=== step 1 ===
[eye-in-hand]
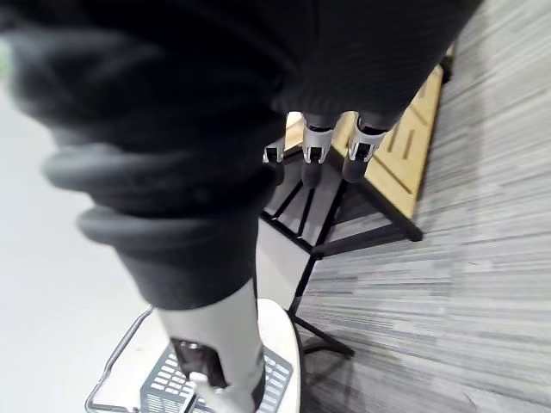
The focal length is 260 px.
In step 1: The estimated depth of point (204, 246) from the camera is 5.6 centimetres.
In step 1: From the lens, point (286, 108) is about 6.6 centimetres away.
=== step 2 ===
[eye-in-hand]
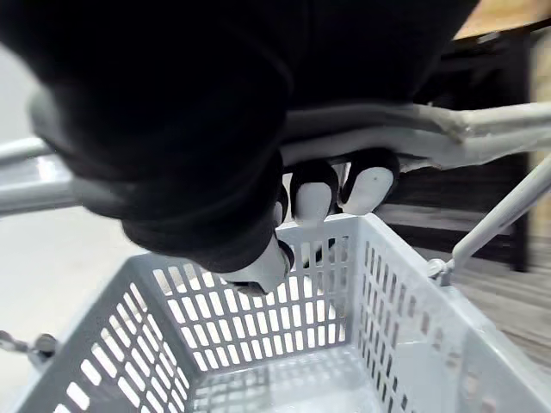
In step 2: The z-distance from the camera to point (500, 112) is 10.0 centimetres.
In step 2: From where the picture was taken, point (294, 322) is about 35.1 centimetres away.
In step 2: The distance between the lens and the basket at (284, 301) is 34.0 centimetres.
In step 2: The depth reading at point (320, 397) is 31.1 centimetres.
